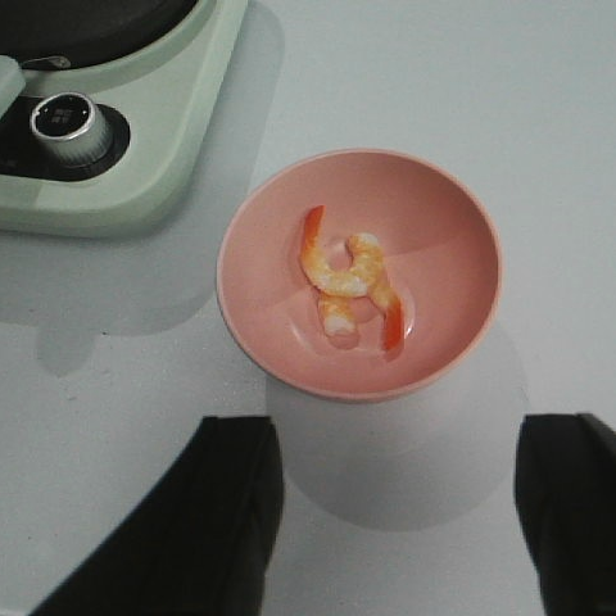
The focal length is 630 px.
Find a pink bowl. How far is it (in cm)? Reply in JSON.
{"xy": [434, 231], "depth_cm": 33.7}
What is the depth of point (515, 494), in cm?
11.6
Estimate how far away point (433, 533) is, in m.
0.30
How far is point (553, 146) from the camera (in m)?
0.41
